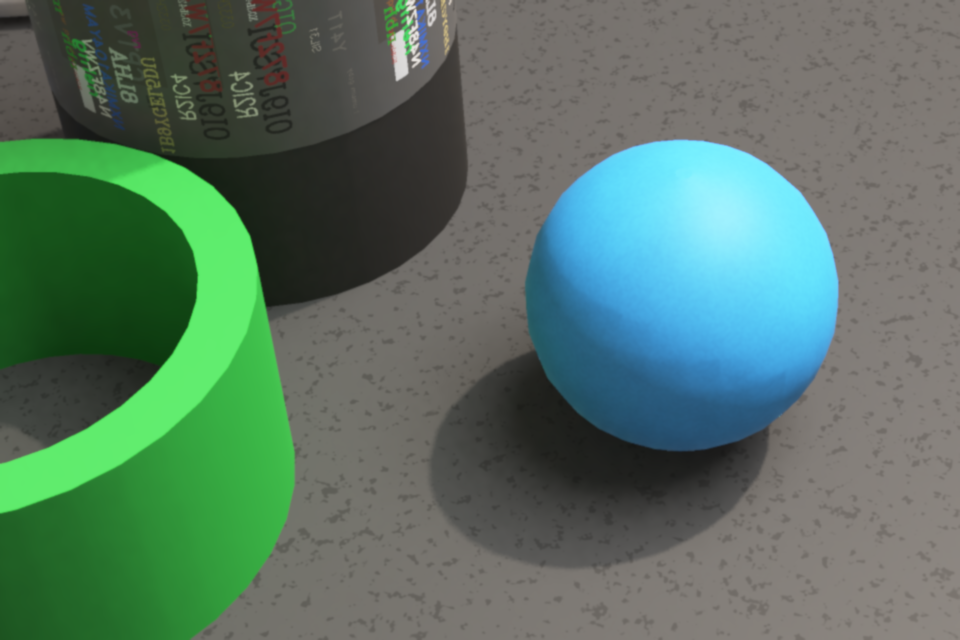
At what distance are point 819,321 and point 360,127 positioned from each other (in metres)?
0.100

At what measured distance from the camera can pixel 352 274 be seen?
13.82 inches

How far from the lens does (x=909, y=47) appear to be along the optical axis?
406mm

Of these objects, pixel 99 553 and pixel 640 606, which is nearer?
pixel 99 553

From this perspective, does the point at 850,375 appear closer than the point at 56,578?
No

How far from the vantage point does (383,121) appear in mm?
332

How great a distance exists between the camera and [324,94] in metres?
0.319

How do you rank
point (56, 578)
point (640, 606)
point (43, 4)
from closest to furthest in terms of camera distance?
1. point (56, 578)
2. point (640, 606)
3. point (43, 4)

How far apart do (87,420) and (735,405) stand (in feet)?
0.427

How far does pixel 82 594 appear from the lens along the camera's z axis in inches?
10.51

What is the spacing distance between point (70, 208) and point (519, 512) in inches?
4.06

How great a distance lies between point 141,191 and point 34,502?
0.245 ft

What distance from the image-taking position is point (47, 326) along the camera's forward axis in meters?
0.338

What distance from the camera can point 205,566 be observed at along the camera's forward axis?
28.3cm

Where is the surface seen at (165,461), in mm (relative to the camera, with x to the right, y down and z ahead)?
(-50, 22, 262)

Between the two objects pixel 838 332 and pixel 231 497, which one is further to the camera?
pixel 838 332

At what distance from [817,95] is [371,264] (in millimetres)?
119

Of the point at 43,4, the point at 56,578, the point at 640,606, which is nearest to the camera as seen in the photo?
the point at 56,578

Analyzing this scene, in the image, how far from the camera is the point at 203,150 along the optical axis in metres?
0.323

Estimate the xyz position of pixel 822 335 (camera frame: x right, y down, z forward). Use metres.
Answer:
(0.060, 0.003, 0.289)

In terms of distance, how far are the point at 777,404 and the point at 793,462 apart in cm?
2.5

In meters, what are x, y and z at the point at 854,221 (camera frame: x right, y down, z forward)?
(0.081, -0.021, 0.360)

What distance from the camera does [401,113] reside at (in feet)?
1.099
